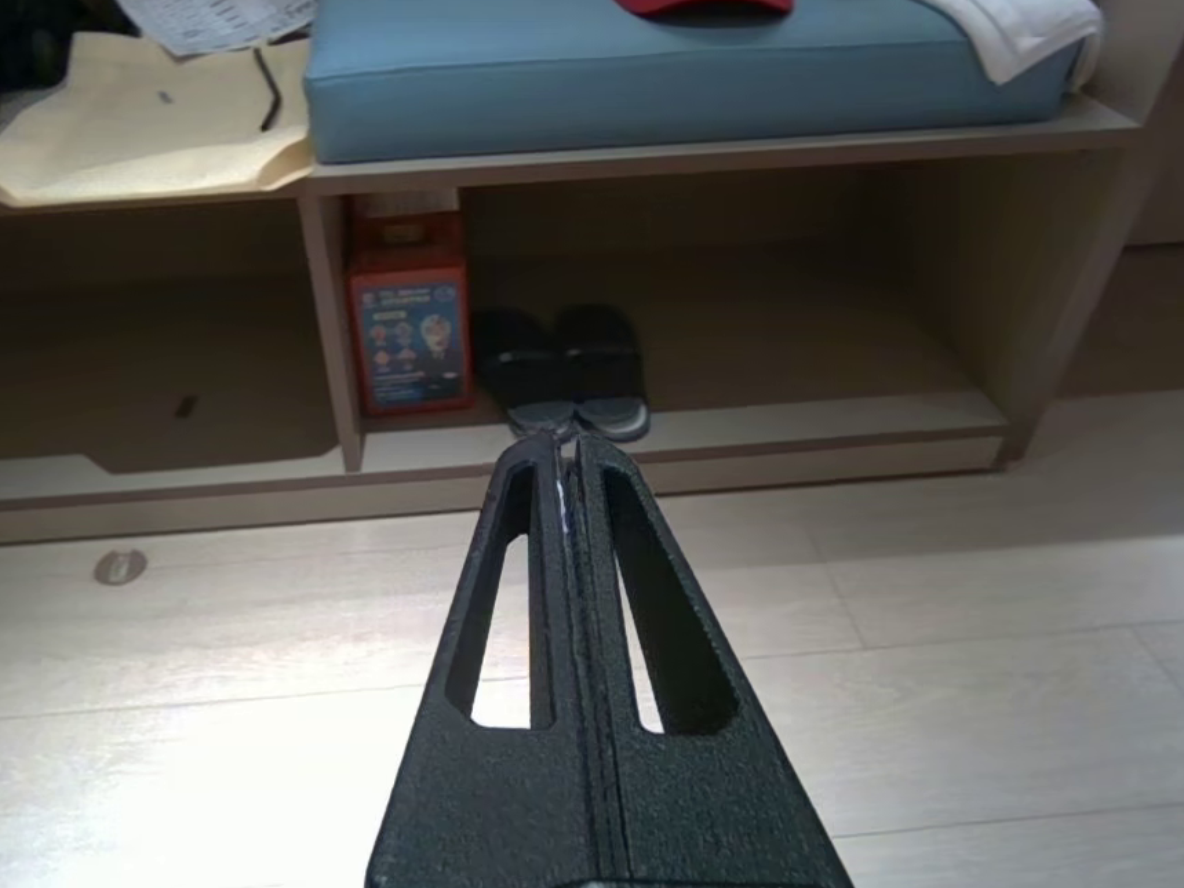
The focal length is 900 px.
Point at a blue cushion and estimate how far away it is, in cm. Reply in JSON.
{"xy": [455, 73], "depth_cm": 78.4}
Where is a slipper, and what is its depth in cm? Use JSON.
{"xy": [596, 333], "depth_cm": 118.3}
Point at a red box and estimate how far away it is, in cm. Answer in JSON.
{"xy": [405, 250], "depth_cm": 103.2}
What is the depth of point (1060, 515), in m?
1.065
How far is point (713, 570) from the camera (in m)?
1.011
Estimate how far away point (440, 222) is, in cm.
107.7
